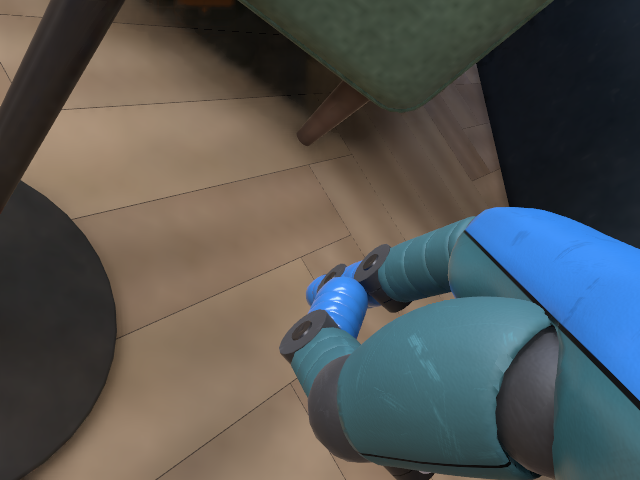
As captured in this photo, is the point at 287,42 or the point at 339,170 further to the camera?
the point at 287,42

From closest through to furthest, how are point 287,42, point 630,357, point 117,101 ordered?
point 630,357 < point 117,101 < point 287,42

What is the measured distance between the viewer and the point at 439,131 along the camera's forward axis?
1183mm

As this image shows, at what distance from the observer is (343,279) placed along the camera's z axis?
6.61 inches

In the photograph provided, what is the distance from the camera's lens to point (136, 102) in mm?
642

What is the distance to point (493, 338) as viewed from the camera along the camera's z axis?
0.084m

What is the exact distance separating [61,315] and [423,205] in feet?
2.196

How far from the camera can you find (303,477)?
54.9cm

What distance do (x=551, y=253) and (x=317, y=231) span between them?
2.145 ft

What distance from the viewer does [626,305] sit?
2.86 inches

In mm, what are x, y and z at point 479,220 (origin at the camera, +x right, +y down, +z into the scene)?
(37, -5, 129)

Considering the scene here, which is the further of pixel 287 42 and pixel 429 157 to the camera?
pixel 429 157

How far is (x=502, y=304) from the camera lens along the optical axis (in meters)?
0.089

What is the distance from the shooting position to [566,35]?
134.2 centimetres

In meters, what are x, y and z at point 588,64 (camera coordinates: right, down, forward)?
(0.601, -0.393, 1.242)

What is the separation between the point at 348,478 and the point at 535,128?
3.227ft

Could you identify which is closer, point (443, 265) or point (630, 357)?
point (630, 357)

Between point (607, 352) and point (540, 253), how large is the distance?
3.2cm

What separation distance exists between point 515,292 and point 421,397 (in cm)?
2.5

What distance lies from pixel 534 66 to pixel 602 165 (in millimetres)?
410

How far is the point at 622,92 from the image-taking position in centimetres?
113.2

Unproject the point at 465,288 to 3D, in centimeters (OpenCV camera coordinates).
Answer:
(3.0, 1.0, 11.4)

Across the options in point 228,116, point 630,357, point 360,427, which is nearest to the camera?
point 630,357
